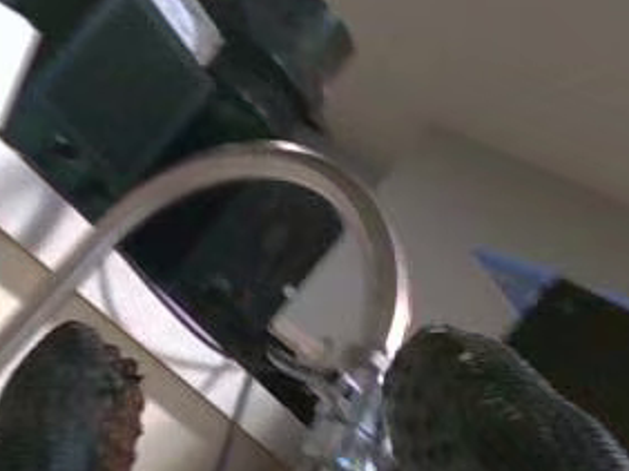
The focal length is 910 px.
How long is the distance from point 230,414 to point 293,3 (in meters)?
0.334

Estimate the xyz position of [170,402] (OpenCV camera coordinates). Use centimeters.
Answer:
(-10.8, 12.7, 66.1)

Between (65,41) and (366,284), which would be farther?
(65,41)

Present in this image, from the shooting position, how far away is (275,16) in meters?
0.733

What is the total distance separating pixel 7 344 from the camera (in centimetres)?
46.3

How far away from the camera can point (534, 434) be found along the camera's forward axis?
0.077 meters

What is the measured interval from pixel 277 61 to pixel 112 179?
0.594ft

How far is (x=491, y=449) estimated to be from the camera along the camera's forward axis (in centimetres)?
7.7

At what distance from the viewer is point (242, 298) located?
26.74 inches

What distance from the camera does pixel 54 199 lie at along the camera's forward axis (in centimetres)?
48.8

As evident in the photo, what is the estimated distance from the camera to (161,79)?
630mm

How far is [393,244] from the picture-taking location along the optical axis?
0.413 meters

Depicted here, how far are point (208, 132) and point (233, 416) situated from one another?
0.702 ft

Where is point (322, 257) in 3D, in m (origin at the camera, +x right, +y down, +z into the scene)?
(0.005, 0.020, 0.727)

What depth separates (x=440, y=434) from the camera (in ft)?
0.283

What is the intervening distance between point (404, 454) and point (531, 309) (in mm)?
596

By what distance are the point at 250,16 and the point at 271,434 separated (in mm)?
331

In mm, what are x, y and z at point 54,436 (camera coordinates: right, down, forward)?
(-22, 17, 71)

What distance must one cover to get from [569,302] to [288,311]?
211mm
